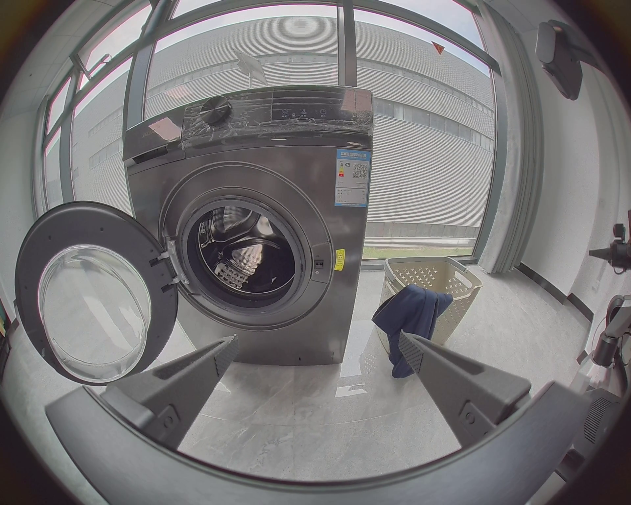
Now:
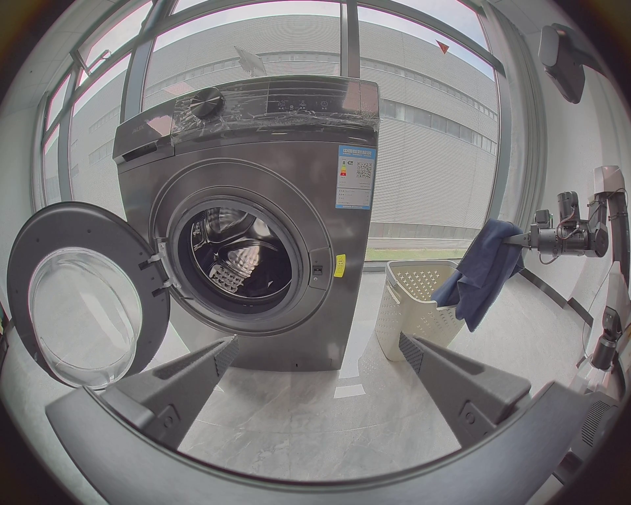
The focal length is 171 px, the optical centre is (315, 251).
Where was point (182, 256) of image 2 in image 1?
[191, 253]
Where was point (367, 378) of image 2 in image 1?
[368, 372]
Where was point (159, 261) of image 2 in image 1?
[168, 259]
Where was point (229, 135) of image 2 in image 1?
[236, 140]
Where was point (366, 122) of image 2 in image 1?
[361, 128]
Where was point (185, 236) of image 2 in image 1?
[194, 234]
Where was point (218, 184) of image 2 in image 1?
[226, 185]
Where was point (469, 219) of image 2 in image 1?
[468, 217]
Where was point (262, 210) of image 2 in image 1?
[266, 208]
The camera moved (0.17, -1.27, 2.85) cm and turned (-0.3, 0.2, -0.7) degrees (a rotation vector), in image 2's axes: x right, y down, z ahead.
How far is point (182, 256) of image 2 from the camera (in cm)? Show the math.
In image 1: (191, 253)
Lens distortion: too large to triangulate
Depth: about 36.0 cm
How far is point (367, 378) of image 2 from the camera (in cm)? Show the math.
In image 1: (368, 372)
Lens distortion: too large to triangulate
Depth: about 53.6 cm
